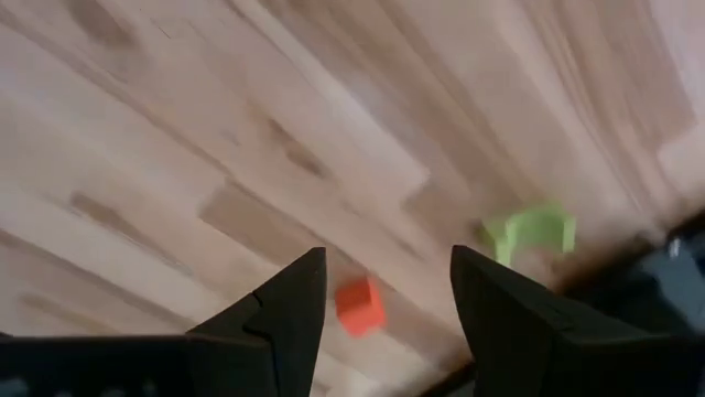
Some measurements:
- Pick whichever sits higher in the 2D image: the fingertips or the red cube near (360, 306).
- In the 2D image, the fingertips appear higher than the red cube near (360, 306).
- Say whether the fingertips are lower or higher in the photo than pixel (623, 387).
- The fingertips are higher in the photo.
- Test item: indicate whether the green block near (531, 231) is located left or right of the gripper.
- Hmm, right.
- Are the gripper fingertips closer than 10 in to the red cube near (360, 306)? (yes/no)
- Yes
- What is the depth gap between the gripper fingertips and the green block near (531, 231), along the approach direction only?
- It's 0.166 m.
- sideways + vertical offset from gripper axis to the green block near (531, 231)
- You'd move 0.129 m right and 0.070 m down.
